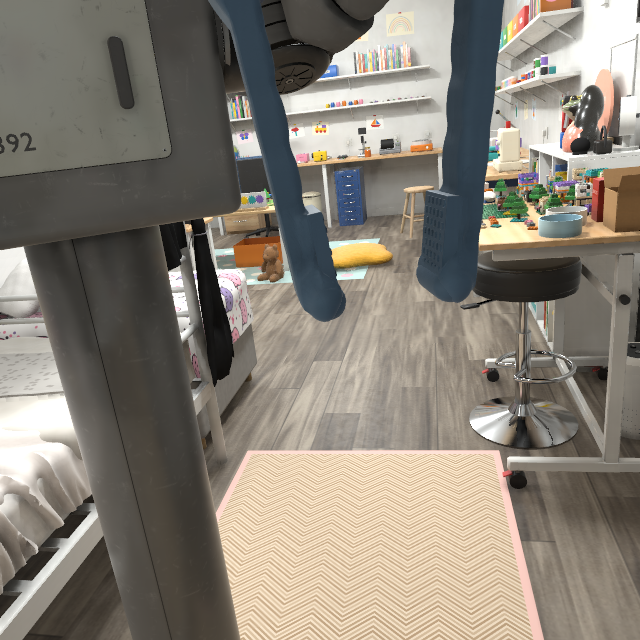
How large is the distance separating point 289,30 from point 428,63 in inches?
250.95

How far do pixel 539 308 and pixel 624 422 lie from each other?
3.756ft

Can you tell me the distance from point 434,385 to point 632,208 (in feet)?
4.02

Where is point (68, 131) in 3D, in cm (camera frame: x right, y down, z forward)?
(-23.6, -17.7, 53.1)

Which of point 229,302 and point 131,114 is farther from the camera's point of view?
point 229,302

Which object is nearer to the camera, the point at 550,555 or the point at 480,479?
the point at 550,555

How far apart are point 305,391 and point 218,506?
81.8 centimetres

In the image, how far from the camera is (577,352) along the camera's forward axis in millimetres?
2406

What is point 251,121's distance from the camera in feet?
22.49

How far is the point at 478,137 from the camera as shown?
0.20 metres

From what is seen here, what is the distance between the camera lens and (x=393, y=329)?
3.16 meters

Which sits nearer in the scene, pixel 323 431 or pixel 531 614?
pixel 531 614

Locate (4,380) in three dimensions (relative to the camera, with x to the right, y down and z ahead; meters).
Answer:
(-0.883, 0.169, 1.582)

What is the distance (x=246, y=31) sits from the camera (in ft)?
0.59

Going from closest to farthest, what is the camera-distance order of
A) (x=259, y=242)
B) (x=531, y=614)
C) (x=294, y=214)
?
(x=294, y=214) < (x=531, y=614) < (x=259, y=242)

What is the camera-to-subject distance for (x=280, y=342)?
10.352 ft

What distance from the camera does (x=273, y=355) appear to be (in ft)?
9.79

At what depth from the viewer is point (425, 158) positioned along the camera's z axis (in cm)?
663.7

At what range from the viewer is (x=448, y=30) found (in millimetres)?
6150

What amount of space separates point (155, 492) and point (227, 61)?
1.653ft

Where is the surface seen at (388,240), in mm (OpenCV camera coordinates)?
(666, -773, 5495)

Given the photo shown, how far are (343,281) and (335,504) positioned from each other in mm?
2636

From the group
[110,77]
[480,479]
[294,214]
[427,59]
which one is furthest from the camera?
[427,59]
